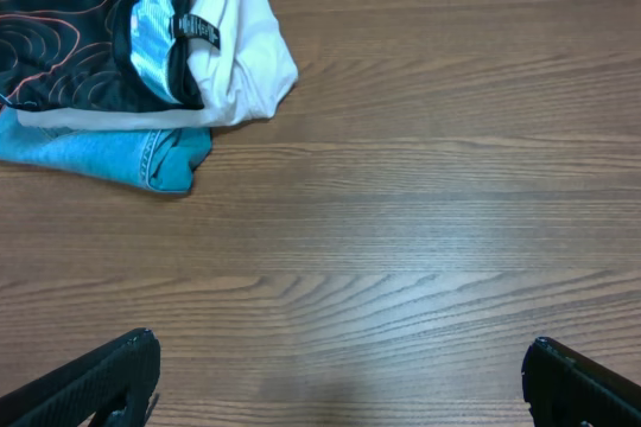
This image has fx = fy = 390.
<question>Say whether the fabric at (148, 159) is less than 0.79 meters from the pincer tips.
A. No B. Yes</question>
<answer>B</answer>
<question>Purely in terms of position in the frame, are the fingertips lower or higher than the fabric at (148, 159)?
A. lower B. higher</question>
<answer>A</answer>
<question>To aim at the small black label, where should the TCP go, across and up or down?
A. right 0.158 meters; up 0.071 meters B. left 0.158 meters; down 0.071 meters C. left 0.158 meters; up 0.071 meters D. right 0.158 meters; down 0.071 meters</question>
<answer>C</answer>
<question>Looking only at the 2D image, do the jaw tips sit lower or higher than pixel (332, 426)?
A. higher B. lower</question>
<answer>A</answer>
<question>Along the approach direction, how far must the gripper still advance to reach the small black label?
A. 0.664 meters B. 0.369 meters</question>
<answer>B</answer>
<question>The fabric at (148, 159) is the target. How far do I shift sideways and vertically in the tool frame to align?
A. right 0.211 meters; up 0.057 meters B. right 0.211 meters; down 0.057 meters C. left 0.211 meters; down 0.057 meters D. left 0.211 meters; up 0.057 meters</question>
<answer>C</answer>
